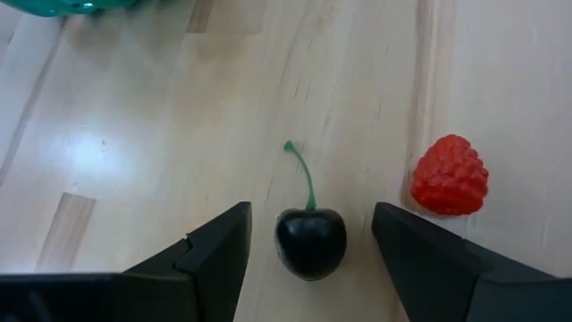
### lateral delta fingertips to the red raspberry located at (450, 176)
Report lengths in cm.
right: 4.0 cm

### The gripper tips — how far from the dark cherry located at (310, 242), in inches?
0.8 in

